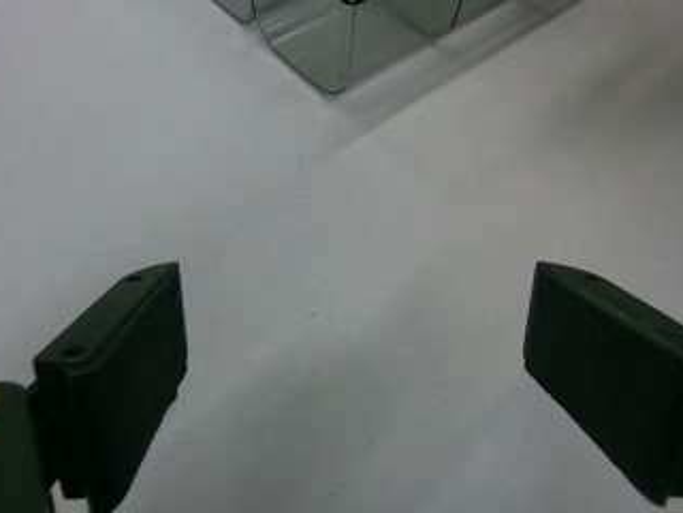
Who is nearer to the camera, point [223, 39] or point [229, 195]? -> Point [229, 195]
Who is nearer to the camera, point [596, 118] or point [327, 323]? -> Point [327, 323]
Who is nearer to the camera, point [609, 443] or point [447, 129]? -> Point [609, 443]
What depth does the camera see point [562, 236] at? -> About 16.4cm
